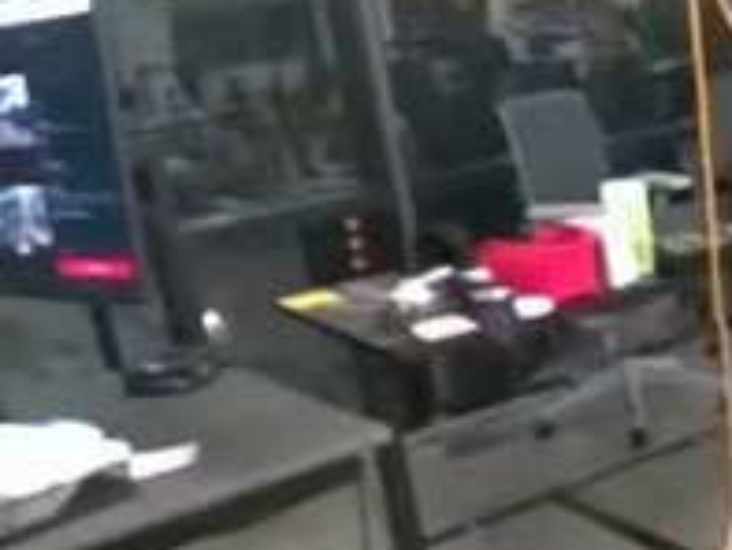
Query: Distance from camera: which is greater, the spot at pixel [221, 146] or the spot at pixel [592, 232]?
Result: spot at pixel [221, 146]
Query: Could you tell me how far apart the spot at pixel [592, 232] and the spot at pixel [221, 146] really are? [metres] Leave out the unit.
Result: 1.52
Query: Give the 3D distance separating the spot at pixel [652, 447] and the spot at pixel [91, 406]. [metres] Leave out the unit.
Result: 2.46
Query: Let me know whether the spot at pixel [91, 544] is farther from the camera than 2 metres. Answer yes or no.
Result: No.
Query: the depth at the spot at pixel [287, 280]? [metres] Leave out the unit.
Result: 4.02
